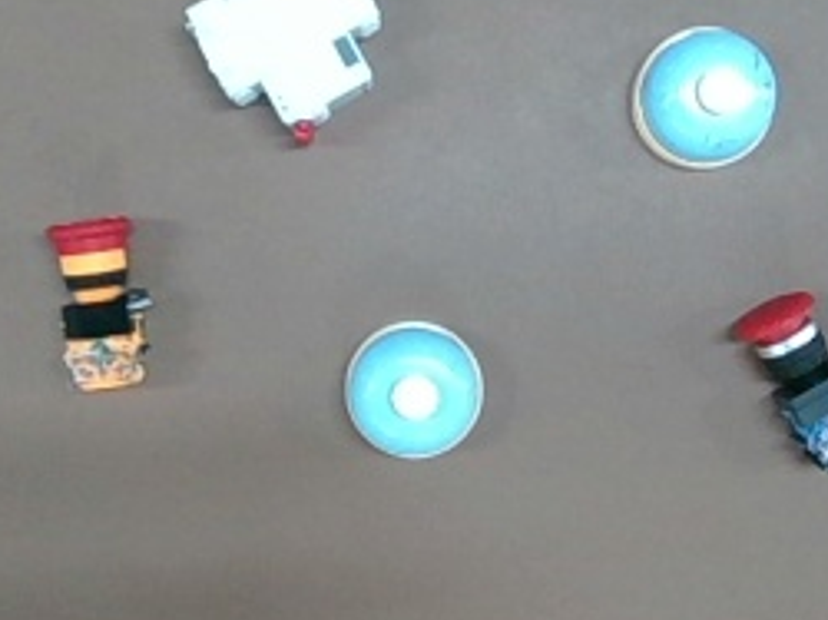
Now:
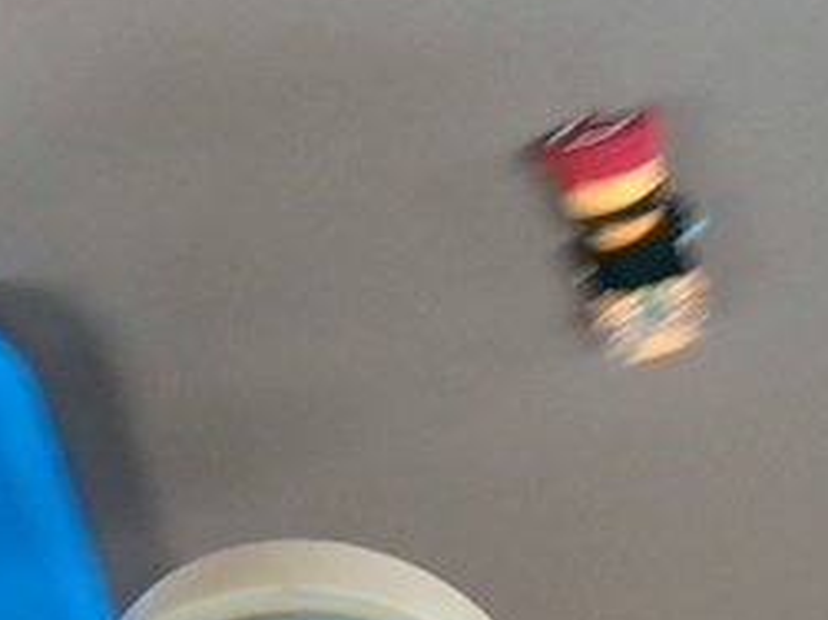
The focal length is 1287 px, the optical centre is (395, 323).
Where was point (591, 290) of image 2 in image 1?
[67, 332]
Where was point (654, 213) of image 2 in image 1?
[117, 288]
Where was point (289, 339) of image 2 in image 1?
out of view
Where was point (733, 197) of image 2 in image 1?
[190, 299]
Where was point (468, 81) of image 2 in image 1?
[21, 177]
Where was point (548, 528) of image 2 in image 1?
[17, 522]
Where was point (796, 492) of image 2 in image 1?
[206, 531]
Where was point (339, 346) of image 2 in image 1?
out of view
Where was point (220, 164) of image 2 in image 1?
out of view
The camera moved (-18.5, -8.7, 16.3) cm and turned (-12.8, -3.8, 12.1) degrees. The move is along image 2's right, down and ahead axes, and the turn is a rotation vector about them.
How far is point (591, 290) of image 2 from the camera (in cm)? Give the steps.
Same point in image 1: (67, 332)
Lens distortion: small
Corrected for the turn = (67, 332) rotated by (12.8, 3.8, -12.1) degrees = (130, 105)
Shift in x = 130 - 591 = -461 px
Pixels from centre = 130 - 395 = -265 px
Depth = (focal length · move right - pixels from centre · move ahead) / shift = (1287 · (-18.5) - (-265) · 16.3) / (-461) = (-23809.5 - (-4319.5)) / (-461) = -19490 / (-461) = 42.3 cm
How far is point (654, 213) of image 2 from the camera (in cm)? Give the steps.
Same point in image 1: (117, 288)
Lens distortion: small
Corrected for the turn = (117, 288) rotated by (12.8, 3.8, -12.1) degrees = (167, 50)
Shift in x = 167 - 654 = -487 px
Pixels from centre = 167 - 395 = -228 px
Depth = (focal length · move right - pixels from centre · move ahead) / shift = (1287 · (-18.5) - (-228) · 16.3) / (-487) = (-23809.5 - (-3716.4)) / (-487) = -20093.1 / (-487) = 41.3 cm
